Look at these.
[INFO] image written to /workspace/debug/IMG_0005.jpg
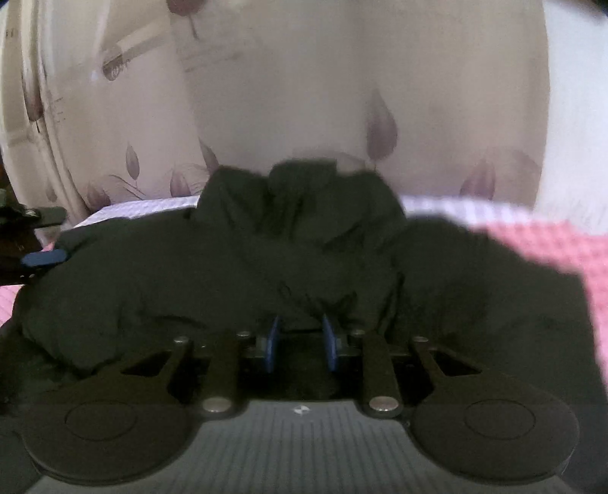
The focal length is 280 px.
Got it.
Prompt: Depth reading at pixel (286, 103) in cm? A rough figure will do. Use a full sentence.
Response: The distance between the lens and pixel (286, 103) is 32 cm.

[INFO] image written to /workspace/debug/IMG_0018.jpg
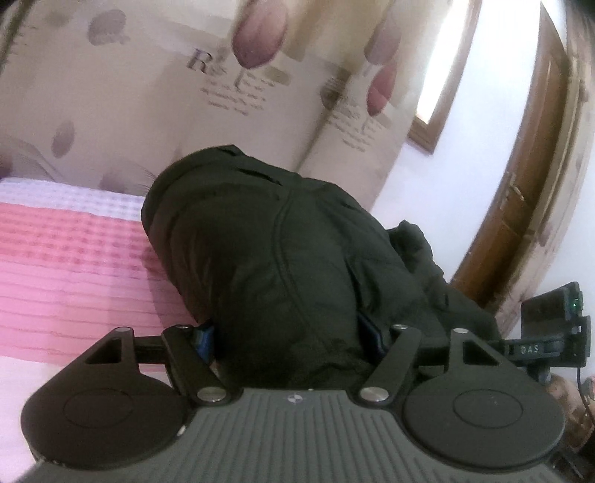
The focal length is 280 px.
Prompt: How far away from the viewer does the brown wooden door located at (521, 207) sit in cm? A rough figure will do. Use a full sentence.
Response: Measured from the camera, the brown wooden door located at (521, 207) is 108 cm away.

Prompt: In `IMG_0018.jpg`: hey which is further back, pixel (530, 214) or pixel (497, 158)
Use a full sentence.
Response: Of the two, pixel (530, 214) and pixel (497, 158), the farther is pixel (530, 214).

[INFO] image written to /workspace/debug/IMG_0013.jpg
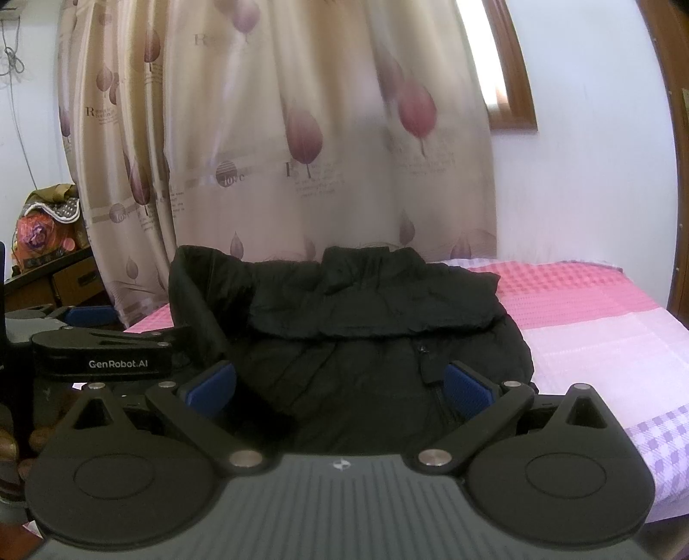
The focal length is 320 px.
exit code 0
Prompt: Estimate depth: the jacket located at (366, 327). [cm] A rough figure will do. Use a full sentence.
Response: From the viewpoint of this photo, the jacket located at (366, 327) is 46 cm away.

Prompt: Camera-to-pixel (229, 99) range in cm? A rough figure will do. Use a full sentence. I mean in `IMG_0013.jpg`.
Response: Relative to the camera, pixel (229, 99) sits at a depth of 74 cm.

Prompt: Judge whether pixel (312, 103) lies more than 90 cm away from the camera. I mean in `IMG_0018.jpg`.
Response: no

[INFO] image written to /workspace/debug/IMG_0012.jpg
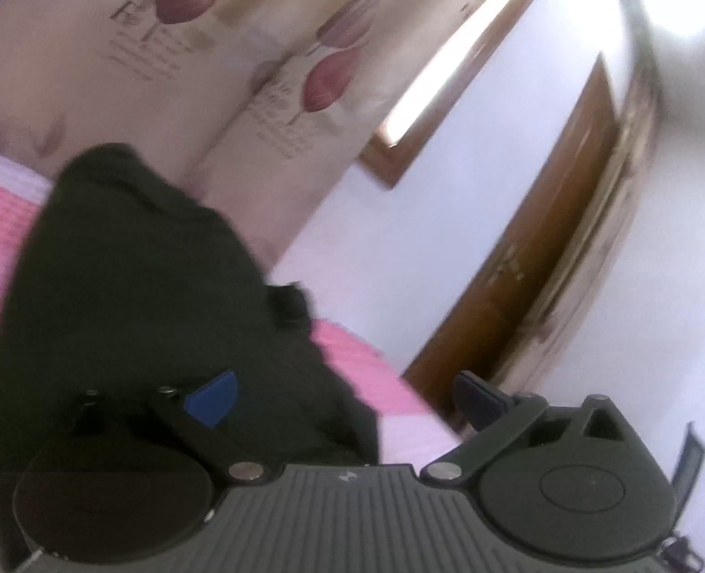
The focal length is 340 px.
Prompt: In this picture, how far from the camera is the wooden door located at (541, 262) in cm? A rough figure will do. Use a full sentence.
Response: Along the camera's viewing axis, the wooden door located at (541, 262) is 133 cm out.

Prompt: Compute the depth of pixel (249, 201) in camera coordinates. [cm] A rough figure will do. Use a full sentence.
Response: Looking through the camera, pixel (249, 201) is about 57 cm away.

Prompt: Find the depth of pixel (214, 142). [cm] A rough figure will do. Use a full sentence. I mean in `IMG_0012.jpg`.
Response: The image puts pixel (214, 142) at a depth of 49 cm.

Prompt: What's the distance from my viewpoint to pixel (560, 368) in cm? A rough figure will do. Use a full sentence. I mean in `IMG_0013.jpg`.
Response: Relative to the camera, pixel (560, 368) sits at a depth of 34 cm.

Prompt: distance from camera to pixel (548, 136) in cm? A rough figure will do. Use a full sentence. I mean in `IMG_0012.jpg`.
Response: The range from the camera to pixel (548, 136) is 98 cm.

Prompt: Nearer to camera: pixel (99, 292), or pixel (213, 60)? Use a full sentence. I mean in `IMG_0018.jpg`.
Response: Of pixel (99, 292) and pixel (213, 60), nearest the camera position is pixel (99, 292).

